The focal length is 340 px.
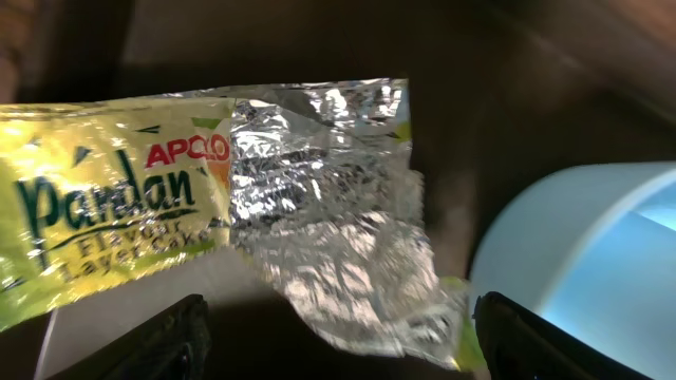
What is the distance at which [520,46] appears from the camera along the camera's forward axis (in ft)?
0.421

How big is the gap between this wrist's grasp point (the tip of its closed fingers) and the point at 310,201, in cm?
3.2

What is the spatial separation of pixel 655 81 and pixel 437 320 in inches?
5.74

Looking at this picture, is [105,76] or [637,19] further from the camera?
[637,19]

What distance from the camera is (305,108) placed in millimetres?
99

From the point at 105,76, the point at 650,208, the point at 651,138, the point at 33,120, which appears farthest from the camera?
the point at 651,138

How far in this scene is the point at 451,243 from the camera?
145 millimetres

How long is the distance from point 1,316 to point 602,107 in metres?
0.214

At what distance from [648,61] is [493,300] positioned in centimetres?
13.5

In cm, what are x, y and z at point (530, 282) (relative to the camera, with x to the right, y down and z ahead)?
(5.7, 2.8, 10.3)

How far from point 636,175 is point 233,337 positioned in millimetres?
149

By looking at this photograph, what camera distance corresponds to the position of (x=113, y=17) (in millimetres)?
96

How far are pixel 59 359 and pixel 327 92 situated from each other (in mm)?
131

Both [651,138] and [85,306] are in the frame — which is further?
[651,138]

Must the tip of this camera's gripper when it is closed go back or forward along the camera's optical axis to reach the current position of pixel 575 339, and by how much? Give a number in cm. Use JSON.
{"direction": "back", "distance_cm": 2.8}

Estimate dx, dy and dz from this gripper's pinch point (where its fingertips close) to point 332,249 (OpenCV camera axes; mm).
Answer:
(-1, -17, 5)

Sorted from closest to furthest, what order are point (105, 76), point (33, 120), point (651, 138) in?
point (33, 120) → point (105, 76) → point (651, 138)

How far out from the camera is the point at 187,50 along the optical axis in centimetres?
10.3

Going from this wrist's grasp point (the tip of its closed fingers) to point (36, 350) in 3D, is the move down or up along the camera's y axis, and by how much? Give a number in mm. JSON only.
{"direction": "down", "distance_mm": 21}

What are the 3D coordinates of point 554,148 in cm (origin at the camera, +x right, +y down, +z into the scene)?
(9.0, -1.8, 14.4)

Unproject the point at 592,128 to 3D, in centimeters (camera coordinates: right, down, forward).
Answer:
(10.8, -2.7, 14.6)

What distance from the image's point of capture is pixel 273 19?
0.106 meters

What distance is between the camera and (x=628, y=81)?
0.144 m

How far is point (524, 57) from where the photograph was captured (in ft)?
0.426

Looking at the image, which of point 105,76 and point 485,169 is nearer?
point 105,76

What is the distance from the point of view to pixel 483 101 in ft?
0.429

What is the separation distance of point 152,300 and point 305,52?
0.101m
